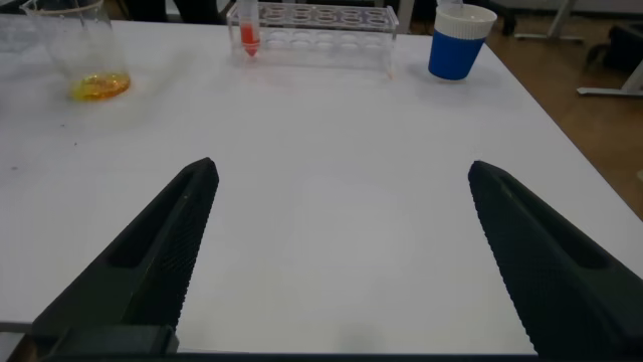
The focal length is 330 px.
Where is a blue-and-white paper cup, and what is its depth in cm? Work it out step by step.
Position in the image: (465, 21)
Edge pixels: (433, 38), (481, 45)
Span in pixels = √((481 - 433)² + (45 - 38)²) = 49 px
Physical span ≈ 6.3 cm
Distance from the camera = focal length · physical span / span in pixels = 330 · 6.3 / 49 = 42.4 cm
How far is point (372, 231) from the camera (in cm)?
28.1
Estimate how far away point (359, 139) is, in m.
0.374
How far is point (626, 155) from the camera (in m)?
1.569
